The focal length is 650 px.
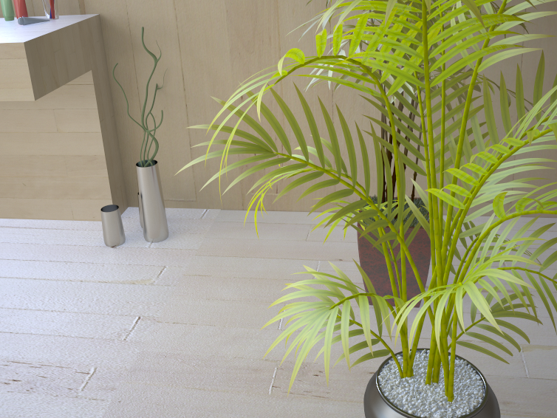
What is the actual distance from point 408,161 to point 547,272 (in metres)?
1.04

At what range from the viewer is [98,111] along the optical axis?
234 centimetres

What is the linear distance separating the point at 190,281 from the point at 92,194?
65cm

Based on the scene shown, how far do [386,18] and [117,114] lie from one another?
199cm

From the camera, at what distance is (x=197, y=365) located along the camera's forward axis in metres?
1.71

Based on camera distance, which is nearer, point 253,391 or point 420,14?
point 420,14

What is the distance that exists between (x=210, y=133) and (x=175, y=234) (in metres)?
0.40

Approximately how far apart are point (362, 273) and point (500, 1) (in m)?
1.21

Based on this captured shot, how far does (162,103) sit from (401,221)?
4.93 feet

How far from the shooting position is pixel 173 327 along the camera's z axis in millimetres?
1871

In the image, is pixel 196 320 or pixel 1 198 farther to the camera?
pixel 1 198

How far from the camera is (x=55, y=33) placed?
201 cm

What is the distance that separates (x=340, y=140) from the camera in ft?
7.77

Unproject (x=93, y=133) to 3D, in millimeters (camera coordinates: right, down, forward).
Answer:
(-681, -278, 2372)

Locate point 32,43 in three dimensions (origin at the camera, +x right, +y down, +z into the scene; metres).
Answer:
(-0.73, -0.49, 1.88)

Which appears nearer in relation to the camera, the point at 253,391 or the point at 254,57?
the point at 253,391

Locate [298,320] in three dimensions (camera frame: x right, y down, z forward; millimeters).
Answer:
(34, 191, 1142)

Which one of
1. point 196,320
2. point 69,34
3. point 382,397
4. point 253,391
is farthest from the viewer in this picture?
point 69,34

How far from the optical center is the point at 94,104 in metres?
2.32

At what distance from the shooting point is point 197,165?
2.51 meters

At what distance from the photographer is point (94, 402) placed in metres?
1.61

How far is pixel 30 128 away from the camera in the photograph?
7.90ft

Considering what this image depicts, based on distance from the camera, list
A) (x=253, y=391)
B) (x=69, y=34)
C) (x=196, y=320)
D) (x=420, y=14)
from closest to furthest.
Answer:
(x=420, y=14) < (x=253, y=391) < (x=196, y=320) < (x=69, y=34)
